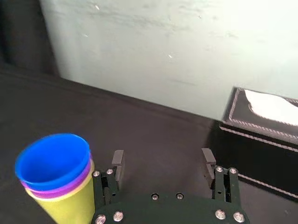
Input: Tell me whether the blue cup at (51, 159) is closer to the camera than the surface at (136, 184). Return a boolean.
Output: True
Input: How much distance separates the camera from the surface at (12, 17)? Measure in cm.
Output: Estimated at 66.6cm.
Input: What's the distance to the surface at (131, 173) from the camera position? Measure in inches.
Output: The camera is 11.3in from the surface at (131, 173).
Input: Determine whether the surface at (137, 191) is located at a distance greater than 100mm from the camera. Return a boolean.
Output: True
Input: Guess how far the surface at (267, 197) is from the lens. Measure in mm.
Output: Its depth is about 258mm.
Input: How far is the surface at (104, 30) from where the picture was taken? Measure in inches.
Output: 29.0in.
